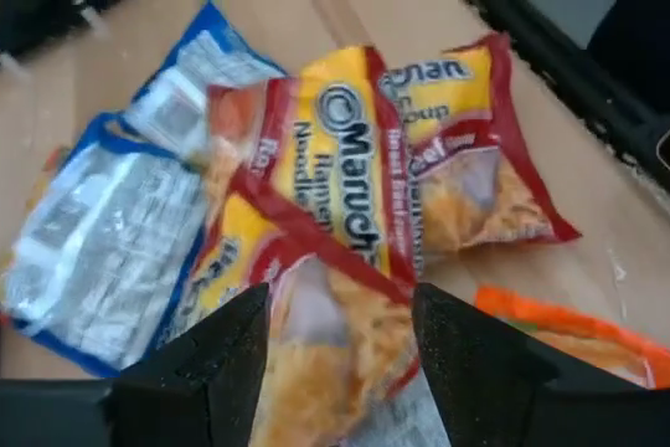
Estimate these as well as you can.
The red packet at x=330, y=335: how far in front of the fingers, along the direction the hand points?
Approx. 1.5 centimetres
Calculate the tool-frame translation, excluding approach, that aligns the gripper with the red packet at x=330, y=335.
Left: 0.1 centimetres / down: 2.3 centimetres
